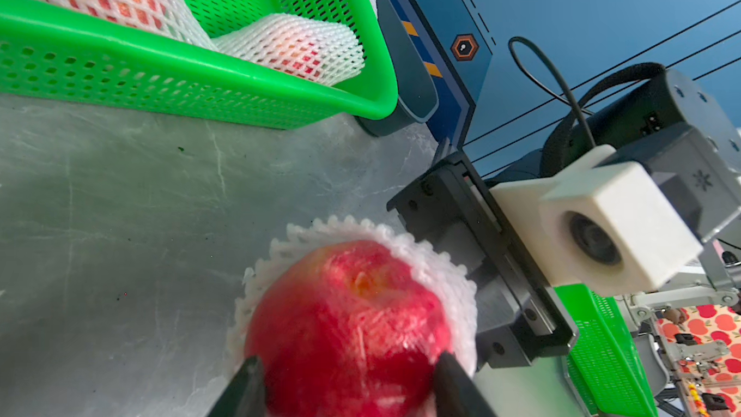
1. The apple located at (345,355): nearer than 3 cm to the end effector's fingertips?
yes
